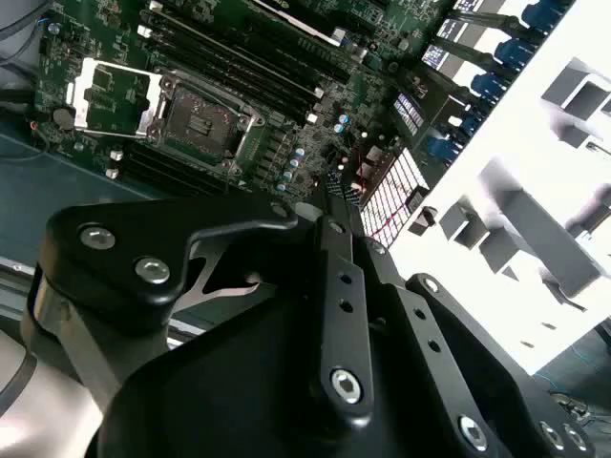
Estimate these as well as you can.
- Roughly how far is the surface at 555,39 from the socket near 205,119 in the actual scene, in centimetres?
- They're about 27 centimetres apart.
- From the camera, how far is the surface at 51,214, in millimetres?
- Close to 304 millimetres.
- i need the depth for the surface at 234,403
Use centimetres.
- Close to 6 centimetres.
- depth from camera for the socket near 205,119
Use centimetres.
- I'd estimate 34 centimetres.
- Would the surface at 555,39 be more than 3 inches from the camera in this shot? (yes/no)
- yes
